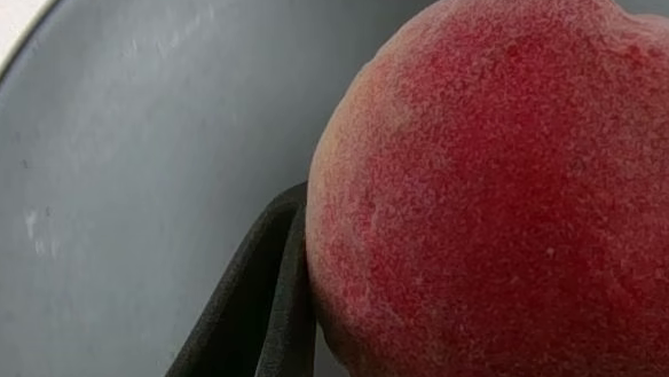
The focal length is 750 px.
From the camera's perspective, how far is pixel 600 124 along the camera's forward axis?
0.289 feet

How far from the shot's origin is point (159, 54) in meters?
0.18

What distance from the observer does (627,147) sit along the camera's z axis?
8.7 centimetres

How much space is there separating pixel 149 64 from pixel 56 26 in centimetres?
2.4

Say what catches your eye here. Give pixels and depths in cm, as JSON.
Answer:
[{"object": "peach", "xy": [555, 233], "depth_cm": 8.8}, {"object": "plate", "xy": [112, 164], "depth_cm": 18.4}]

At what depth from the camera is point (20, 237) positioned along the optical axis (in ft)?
0.59

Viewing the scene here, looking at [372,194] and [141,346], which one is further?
[141,346]

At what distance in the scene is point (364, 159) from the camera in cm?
10.0

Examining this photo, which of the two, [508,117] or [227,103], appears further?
[227,103]

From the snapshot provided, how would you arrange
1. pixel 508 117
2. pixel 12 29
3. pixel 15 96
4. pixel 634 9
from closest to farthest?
pixel 508 117
pixel 634 9
pixel 15 96
pixel 12 29

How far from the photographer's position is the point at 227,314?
0.11 meters

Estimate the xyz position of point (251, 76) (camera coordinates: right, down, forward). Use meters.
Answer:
(-0.018, -0.026, 0.185)

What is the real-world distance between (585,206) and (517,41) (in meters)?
0.02

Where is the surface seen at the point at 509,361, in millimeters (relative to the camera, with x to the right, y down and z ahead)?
(22, 22, 91)

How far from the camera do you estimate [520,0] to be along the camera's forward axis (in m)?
0.10

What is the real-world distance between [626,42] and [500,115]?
0.75 inches

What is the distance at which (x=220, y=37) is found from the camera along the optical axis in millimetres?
184

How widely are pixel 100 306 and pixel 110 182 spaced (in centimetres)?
2.8
